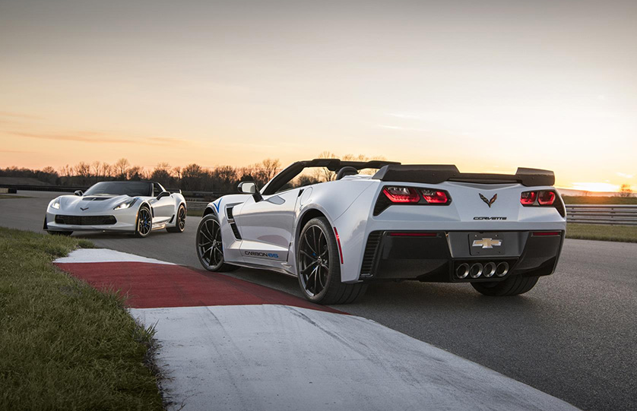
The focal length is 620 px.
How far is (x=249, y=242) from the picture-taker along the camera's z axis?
7153 millimetres

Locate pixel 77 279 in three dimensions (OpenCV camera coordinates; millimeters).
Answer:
(-2401, 734, 6093)

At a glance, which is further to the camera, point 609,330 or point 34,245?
point 34,245

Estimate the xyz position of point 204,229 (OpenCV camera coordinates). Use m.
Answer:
(-1.54, 0.32, 8.32)

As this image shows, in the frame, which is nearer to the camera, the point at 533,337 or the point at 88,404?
the point at 88,404

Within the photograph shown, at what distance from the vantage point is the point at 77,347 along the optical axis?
344cm

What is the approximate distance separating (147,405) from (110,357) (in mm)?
814

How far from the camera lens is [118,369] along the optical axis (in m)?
3.12

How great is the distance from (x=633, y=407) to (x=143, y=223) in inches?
483

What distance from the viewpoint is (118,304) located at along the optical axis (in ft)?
15.6

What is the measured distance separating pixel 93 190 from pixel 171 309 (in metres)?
11.0

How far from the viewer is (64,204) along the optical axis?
44.7ft

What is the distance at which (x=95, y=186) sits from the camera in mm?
15069

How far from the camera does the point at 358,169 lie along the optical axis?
6.96 meters

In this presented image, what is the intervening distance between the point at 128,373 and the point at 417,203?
9.42ft

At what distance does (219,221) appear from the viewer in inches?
311

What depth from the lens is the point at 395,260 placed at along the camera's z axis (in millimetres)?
5114

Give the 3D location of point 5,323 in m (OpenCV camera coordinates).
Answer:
(-1.99, 0.75, 3.88)

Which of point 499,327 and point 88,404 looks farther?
point 499,327

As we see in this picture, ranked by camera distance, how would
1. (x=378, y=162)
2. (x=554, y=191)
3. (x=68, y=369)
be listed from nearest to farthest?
(x=68, y=369) < (x=554, y=191) < (x=378, y=162)

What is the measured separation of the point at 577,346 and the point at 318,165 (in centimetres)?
334

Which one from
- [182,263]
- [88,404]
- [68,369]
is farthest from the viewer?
[182,263]

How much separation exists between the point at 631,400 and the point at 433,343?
1335mm
